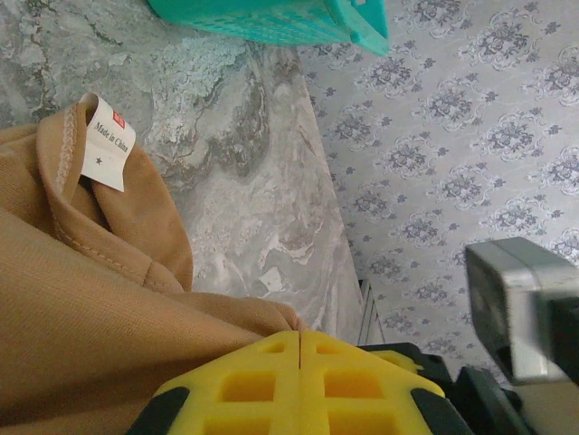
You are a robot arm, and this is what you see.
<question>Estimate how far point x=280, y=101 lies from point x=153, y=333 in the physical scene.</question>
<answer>That's roughly 29.3 centimeters.</answer>
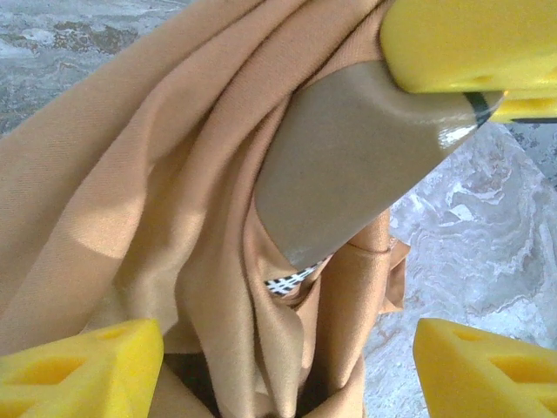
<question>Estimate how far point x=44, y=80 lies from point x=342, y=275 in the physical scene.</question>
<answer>That's roughly 22.3 centimeters.</answer>
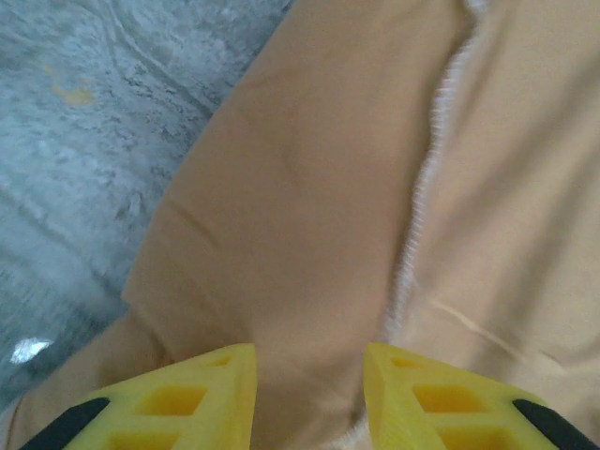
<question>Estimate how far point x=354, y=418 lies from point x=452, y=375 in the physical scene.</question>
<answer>That's roughly 7.7 centimeters.</answer>
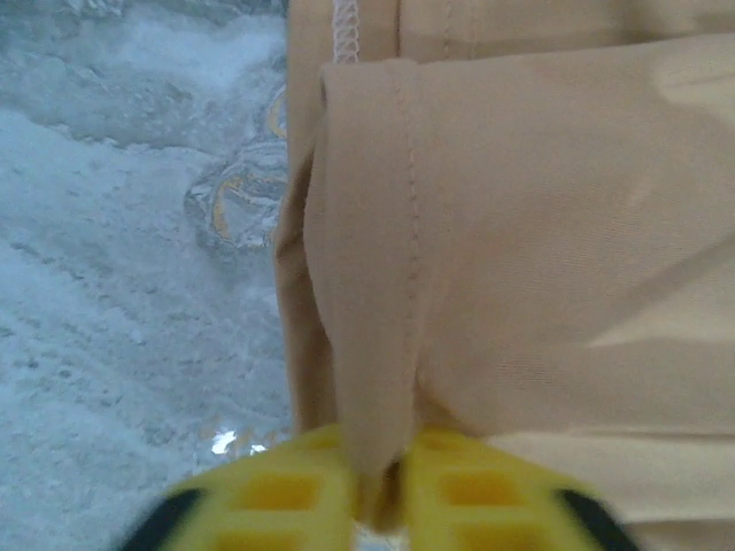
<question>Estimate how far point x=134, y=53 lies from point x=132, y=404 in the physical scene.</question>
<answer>That's roughly 8.4 centimeters.</answer>
